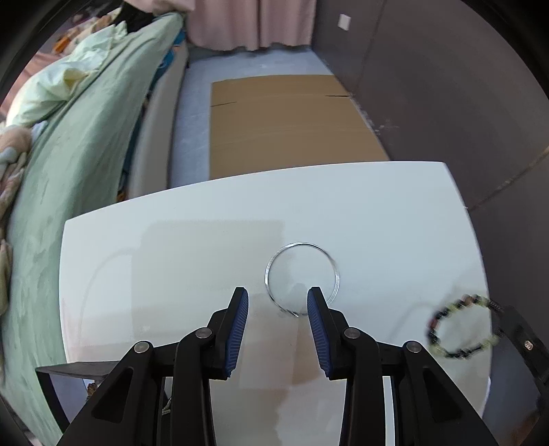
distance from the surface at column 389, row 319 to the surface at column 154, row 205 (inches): 8
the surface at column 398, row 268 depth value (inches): 6
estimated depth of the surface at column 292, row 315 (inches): 5
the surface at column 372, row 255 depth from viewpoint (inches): 6
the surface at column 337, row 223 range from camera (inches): 6
